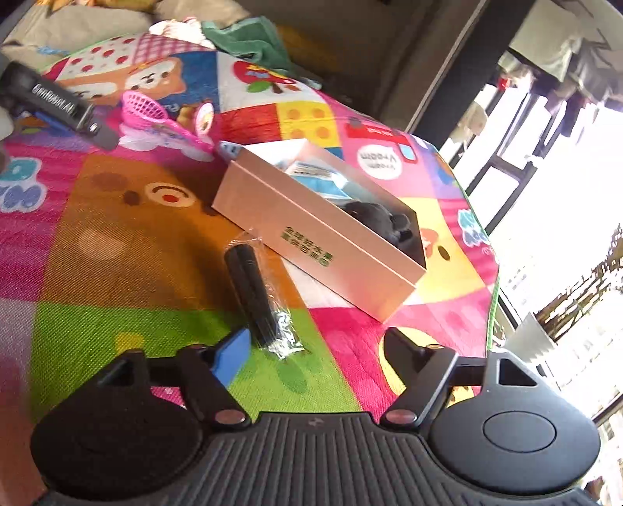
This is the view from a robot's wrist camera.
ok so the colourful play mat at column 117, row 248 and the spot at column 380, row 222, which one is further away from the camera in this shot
The spot at column 380, row 222.

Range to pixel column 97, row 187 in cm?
19.7 cm.

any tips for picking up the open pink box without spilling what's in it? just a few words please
keep it level, grip gently

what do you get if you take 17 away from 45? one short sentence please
45 minus 17 is 28.

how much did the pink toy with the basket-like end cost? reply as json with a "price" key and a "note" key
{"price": null, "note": "can't tell the price from a photo"}

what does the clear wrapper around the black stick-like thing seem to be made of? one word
plastic

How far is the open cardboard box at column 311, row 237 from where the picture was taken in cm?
24.8 cm.

